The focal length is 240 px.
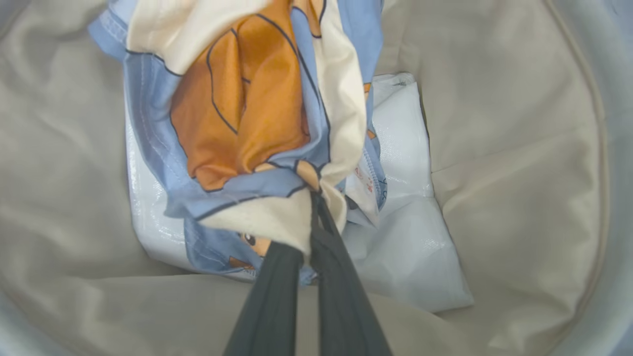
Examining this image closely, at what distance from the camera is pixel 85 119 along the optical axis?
0.173 meters

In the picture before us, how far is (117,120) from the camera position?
19.7 cm

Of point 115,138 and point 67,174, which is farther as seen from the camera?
point 115,138

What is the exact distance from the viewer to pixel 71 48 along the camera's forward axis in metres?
0.146

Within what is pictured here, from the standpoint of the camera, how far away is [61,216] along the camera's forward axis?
154 mm

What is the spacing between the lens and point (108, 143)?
19.2 cm

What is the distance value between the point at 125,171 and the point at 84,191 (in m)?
0.039

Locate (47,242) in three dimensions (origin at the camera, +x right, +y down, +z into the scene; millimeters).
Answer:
(-165, 43, 141)

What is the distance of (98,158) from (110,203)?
0.038 m

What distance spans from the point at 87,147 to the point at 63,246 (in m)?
0.073

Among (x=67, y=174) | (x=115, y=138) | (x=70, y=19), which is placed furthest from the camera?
(x=115, y=138)

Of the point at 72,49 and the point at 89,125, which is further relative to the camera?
the point at 89,125

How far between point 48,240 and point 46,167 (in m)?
0.047

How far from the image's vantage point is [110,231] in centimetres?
18.8

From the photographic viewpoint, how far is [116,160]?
20.1cm

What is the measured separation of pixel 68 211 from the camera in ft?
0.522

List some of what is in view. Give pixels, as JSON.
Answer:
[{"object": "basket", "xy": [519, 149]}, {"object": "clothes", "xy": [237, 109]}]

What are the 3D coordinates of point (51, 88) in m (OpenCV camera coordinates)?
(-0.172, -0.055, 0.148)
